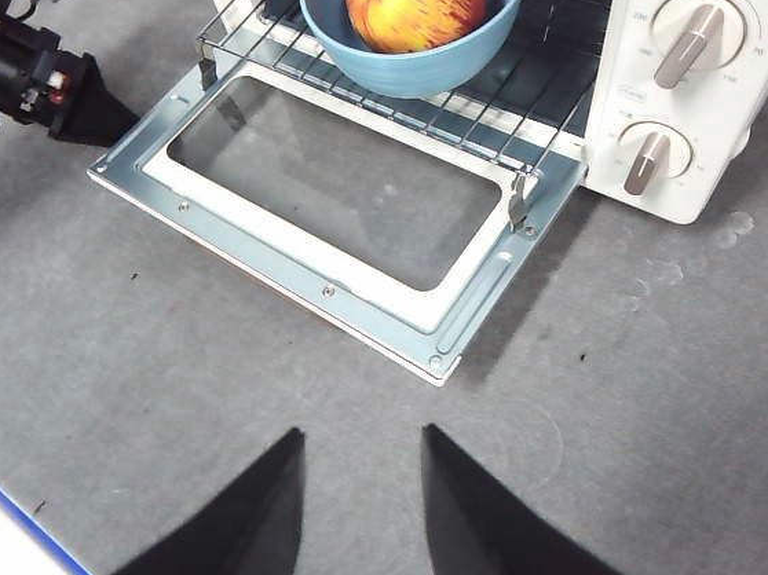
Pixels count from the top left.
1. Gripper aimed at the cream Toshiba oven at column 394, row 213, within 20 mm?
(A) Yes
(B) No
(B) No
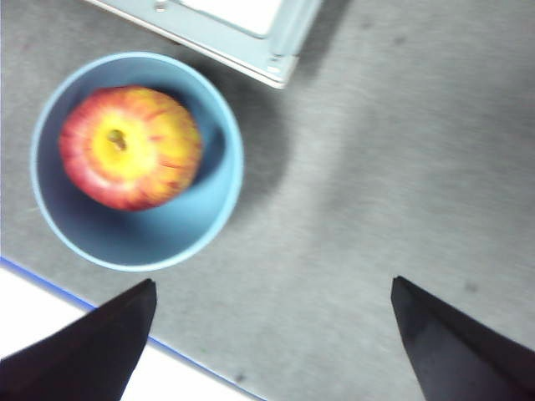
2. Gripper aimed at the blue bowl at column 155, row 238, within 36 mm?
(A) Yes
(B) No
(B) No
